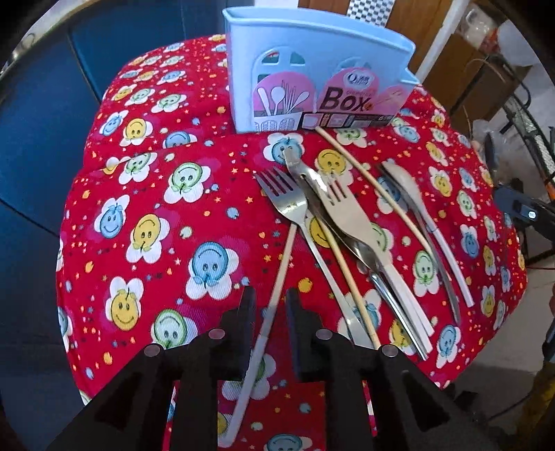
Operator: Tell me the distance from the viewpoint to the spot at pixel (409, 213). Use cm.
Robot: The spot at pixel (409, 213) sits about 16.1 cm away.
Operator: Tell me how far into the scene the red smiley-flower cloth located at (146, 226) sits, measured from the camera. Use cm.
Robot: The depth is 14.2 cm.
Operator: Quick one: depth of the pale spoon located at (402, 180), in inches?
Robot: The pale spoon located at (402, 180) sits about 6.3 in away.
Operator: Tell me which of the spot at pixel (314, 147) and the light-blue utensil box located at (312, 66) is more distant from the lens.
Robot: The spot at pixel (314, 147) is more distant.
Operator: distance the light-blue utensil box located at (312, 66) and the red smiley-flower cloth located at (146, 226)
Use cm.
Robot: Best guess: 17.2 cm.
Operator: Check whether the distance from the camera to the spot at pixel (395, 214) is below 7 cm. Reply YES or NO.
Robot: NO
